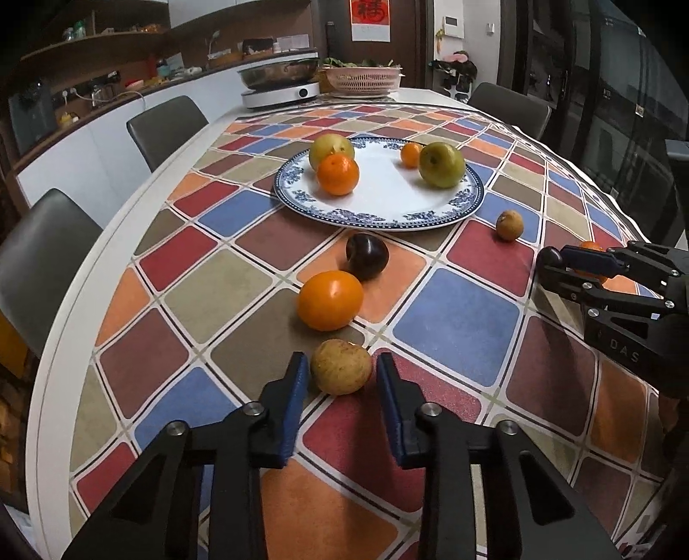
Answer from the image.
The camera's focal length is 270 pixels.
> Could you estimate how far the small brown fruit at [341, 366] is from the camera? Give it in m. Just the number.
0.112
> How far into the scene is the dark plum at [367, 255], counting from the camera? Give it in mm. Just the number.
159
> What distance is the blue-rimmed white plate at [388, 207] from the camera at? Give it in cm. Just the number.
22.0
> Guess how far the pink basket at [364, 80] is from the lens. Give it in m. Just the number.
0.563
